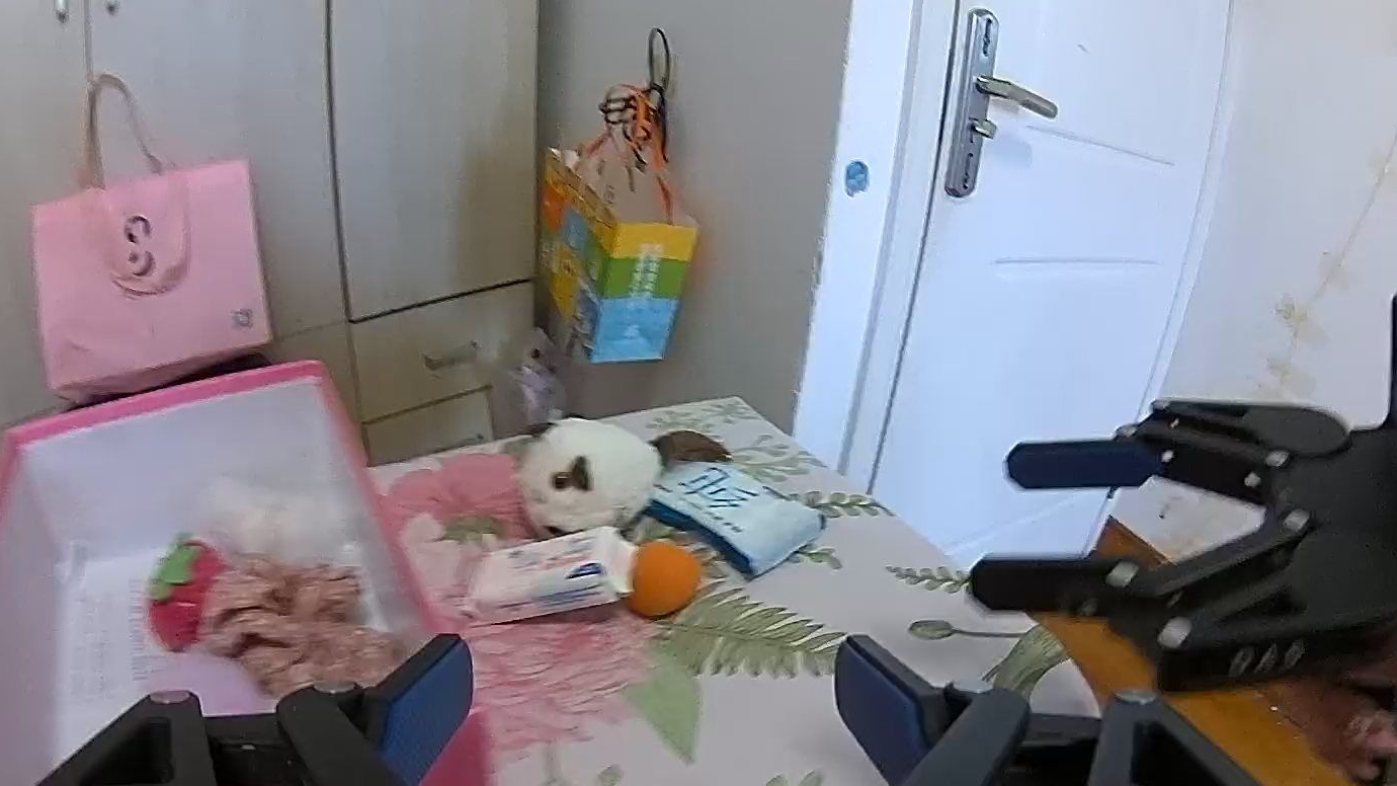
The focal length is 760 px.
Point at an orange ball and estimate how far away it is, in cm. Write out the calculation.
Location: (667, 574)
Edge pixels: (658, 617), (673, 542)
Span in the image = sqrt((673 - 658)^2 + (617 - 542)^2) = 76 px
Actual span: about 4.2 cm
Distance = focal length * actual span / span in the image = 760 * 4.2 / 76 = 42.0 cm
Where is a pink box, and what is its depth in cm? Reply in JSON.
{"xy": [49, 652], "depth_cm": 30.6}
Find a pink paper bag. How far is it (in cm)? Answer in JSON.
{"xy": [150, 287], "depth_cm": 78.2}
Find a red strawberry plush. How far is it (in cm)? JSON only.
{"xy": [178, 588], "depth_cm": 34.1}
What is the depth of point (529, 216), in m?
1.24
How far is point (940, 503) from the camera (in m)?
1.06
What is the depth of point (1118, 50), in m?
0.77
